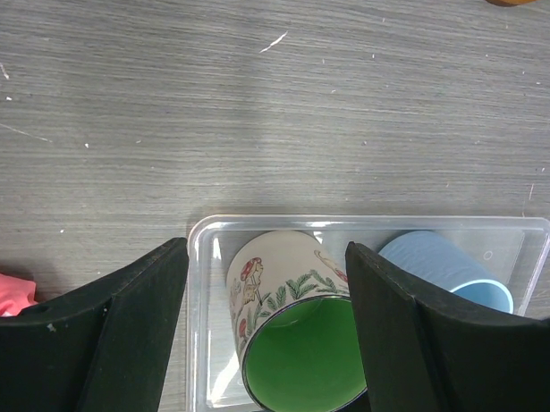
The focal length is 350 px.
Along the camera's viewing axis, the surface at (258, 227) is 304 mm out.
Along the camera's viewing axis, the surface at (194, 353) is 341 mm out.
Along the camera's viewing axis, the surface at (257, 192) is 301 mm out.
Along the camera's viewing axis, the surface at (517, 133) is 343 mm out.
